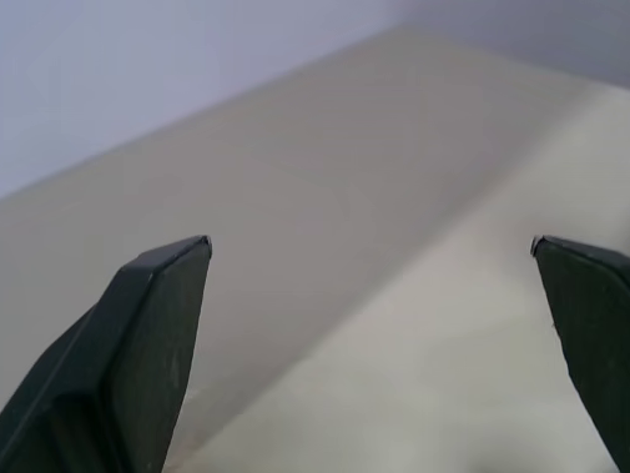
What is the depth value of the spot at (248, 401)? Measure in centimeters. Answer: 36.1 cm.
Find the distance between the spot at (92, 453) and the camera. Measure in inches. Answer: It's roughly 2.5 in from the lens.
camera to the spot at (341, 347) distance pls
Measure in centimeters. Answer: I'd say 39.2 cm.
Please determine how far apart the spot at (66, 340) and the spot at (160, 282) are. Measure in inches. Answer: Around 0.6 in.
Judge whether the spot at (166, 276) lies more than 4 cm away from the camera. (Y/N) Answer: Y.
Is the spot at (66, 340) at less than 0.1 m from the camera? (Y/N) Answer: Y.
